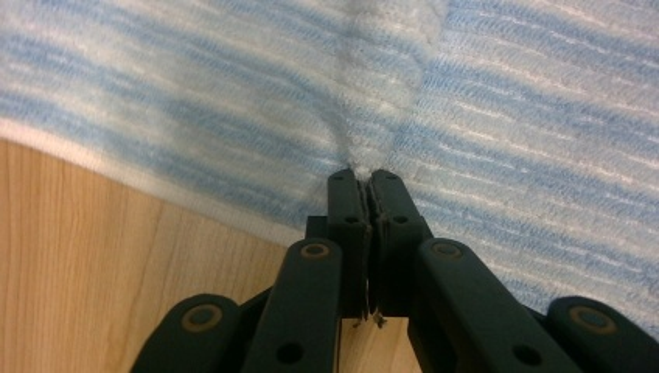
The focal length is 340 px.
**Question:** Estimate depth: point (50, 123). Round it.
**Answer:** Point (50, 123) lies at roughly 12cm from the camera.

**Question:** Find the cloth. Give the pixel, then the depth in centimetres.
**Answer:** (366, 146), 10cm

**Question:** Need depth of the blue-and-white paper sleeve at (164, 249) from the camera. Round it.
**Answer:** I can't find the blue-and-white paper sleeve in this picture.

**Question:** At what distance from the camera does point (66, 182) appear? Round it.
**Answer:** In this image, the depth of point (66, 182) is roughly 12cm.

